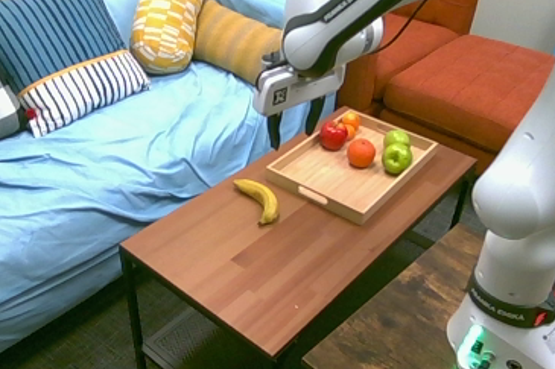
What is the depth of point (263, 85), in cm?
106.1
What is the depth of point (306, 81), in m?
1.11
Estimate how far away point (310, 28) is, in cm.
89.4
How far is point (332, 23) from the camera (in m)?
0.87
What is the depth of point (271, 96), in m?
1.07
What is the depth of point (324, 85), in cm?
114.9
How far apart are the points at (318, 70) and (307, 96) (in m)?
0.21
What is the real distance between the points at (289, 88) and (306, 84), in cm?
4.0
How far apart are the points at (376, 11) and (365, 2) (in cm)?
1.9
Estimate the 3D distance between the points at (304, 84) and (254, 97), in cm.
10.0
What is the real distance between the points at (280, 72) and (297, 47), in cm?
15.6
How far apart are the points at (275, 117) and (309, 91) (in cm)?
8.1
